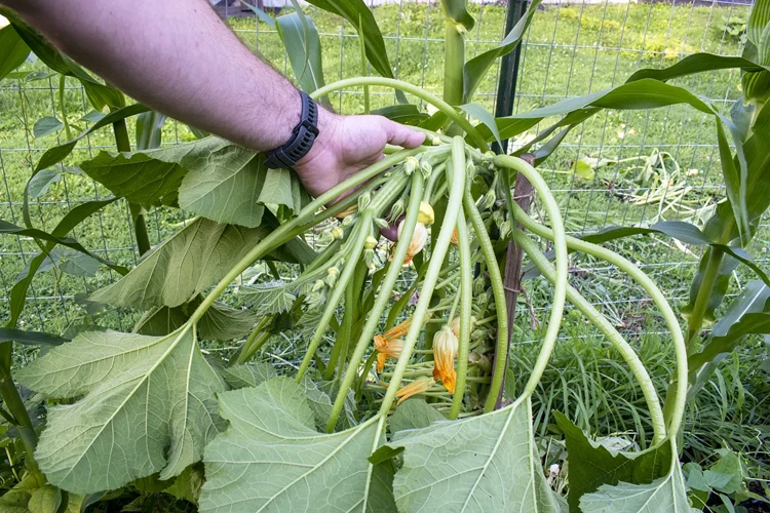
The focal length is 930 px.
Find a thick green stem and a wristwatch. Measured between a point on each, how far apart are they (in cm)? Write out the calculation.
Thick green stem: at (431, 268), depth ≈ 77.8 cm
Wristwatch: at (297, 137), depth ≈ 86.8 cm
Offset in the image plane ≈ 17.1 cm
Depth offset = 86.8 − 77.8 = 9.0 cm
Distance = √(offset in the image plane² + depth offset²) = √(17.1² + 9.0²) = 19.3 cm
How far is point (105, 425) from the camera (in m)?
0.80
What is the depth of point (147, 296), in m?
0.95
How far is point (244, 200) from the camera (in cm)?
87.3
